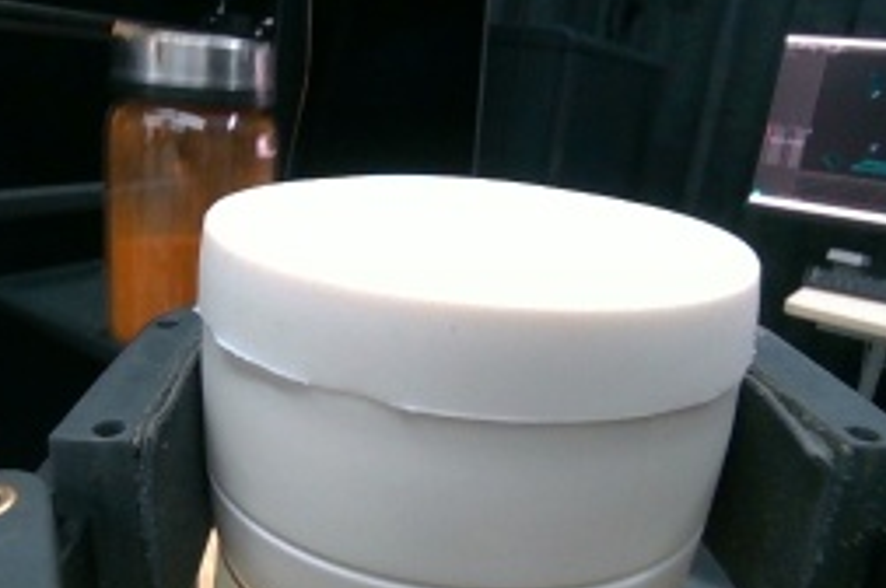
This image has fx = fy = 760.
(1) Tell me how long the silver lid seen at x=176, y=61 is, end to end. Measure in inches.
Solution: roughly 1.9in
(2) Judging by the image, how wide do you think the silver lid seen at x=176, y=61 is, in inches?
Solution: roughly 0.7in
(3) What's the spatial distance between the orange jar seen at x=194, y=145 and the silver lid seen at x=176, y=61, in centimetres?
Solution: roughly 2.6cm
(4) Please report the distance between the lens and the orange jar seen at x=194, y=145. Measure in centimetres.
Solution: roughly 24.2cm
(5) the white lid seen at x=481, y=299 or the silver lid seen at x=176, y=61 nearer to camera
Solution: the white lid
